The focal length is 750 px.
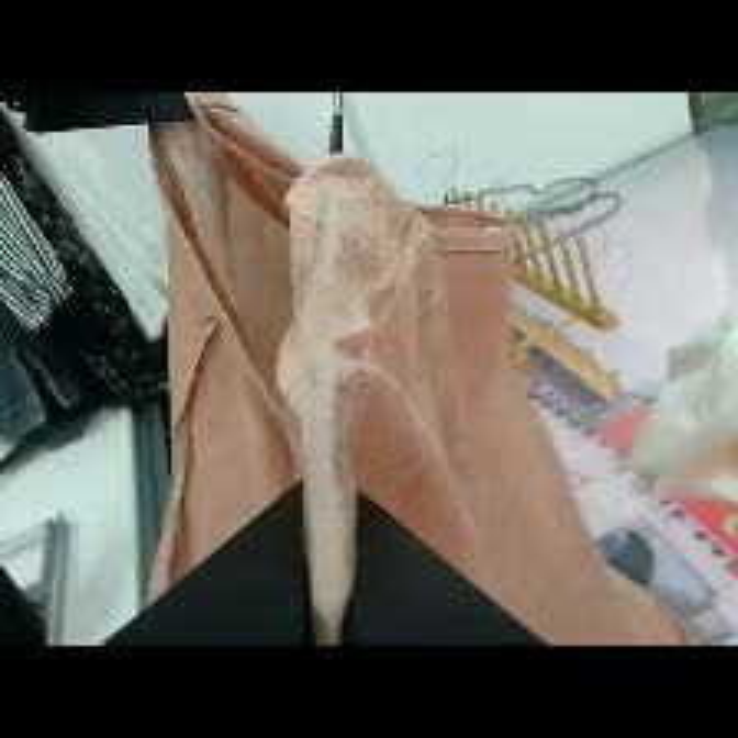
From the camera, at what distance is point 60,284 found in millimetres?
1021

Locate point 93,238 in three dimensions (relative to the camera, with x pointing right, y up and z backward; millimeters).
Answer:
(-304, 229, -1015)

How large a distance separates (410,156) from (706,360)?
24.18 inches

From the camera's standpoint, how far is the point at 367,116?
3.416 feet

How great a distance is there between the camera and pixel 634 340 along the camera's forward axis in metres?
0.77

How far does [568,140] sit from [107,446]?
811mm

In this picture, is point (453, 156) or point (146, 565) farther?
point (453, 156)

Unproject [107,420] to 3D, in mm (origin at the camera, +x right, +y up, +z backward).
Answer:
(-306, -16, -1087)

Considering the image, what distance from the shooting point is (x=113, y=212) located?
1.01m

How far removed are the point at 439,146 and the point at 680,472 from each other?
67.6 centimetres

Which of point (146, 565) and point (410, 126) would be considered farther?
point (410, 126)

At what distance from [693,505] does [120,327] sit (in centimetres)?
77.8

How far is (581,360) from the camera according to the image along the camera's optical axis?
2.551ft

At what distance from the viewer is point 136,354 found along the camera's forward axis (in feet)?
3.58

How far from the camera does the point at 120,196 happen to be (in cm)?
101.2

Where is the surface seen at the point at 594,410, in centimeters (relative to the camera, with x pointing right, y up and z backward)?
(25.6, -0.1, -70.4)

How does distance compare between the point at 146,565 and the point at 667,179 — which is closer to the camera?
the point at 146,565

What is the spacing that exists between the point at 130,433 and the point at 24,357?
0.591ft

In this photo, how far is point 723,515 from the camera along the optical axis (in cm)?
54.9

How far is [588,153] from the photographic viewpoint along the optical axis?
3.798ft

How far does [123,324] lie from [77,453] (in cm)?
19.1
